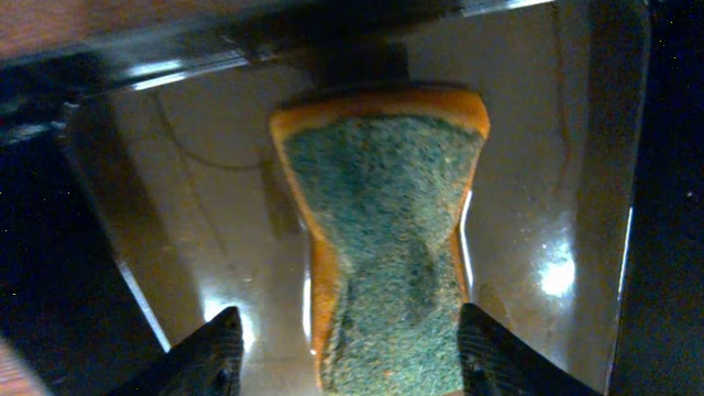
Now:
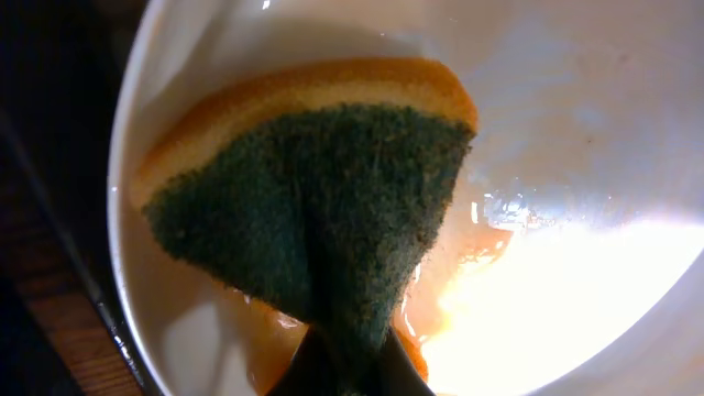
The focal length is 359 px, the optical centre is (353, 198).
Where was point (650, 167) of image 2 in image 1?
out of view
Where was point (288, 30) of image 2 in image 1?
out of view
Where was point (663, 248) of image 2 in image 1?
out of view
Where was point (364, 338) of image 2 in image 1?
moved
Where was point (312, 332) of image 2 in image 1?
on the gripper
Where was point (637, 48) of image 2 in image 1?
out of view
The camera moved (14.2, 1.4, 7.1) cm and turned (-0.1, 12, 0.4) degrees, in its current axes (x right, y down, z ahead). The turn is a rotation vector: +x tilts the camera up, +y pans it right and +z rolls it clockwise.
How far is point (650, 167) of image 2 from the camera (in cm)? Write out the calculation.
Match in image 1: out of view, so can't triangulate
Estimated depth: about 10.2 cm
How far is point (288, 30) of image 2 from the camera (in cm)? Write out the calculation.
Match in image 1: out of view, so can't triangulate
Estimated depth: about 6.8 cm
